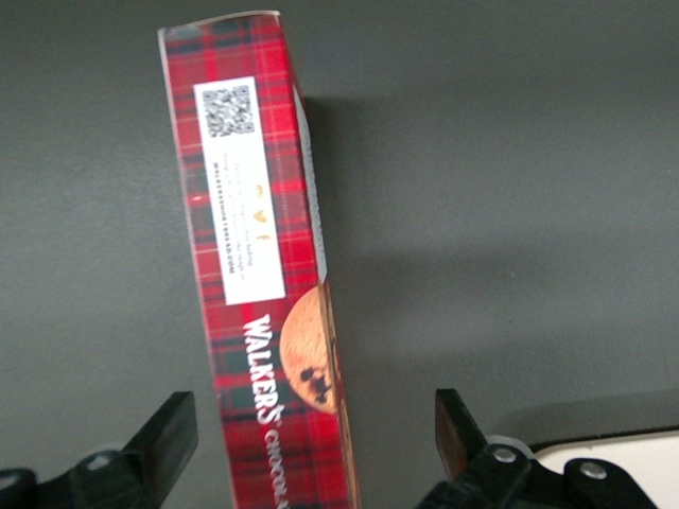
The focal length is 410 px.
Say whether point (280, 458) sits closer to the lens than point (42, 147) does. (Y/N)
Y

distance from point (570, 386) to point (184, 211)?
Roughly 9 in in a straight line.

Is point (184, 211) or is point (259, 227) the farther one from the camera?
I'd go with point (184, 211).

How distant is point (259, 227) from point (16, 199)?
My estimate is 7 in.

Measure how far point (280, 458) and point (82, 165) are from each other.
Somewhere around 7 in.

